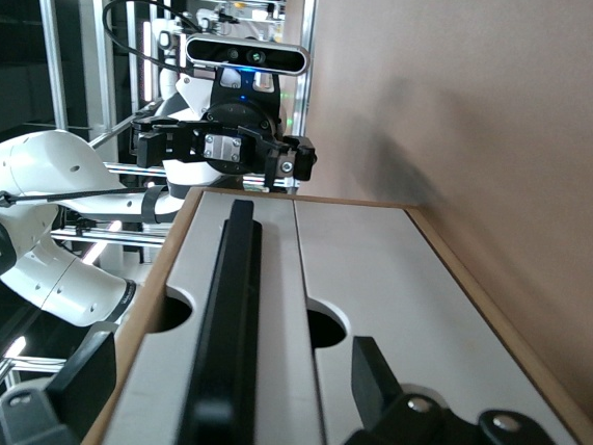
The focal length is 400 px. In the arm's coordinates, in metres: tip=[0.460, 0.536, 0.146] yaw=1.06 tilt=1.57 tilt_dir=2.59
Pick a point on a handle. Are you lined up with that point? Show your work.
Handle: at (224, 311)
Where the gripper would land, going straight down: (244, 344)
Offset right in the image ≈ 0.010 m, after correcting for the viewing angle (in raw pixels, the point is left of the landing spot)
Offset up in the image ≈ 0.009 m
Image right, in the arm's axes = (cos(yaw), sin(yaw)) = (cos(1.06), sin(1.06)) = (0.489, 0.872)
Image up, in the arm's axes = (-sin(yaw), cos(yaw)) = (-0.872, 0.489)
Move = offset right × image right + offset up × image up = 0.010 × (0.489, 0.872) + 0.009 × (-0.872, 0.489) = (-0.003, 0.013) m
Target = tip + move = (0.460, 0.536) + (-0.003, 0.013) = (0.457, 0.549) m
Distance to move = √((-0.003)² + 0.013²) = 0.013 m
Lined up (within 0.02 m)? 0.013 < 0.02, so yes
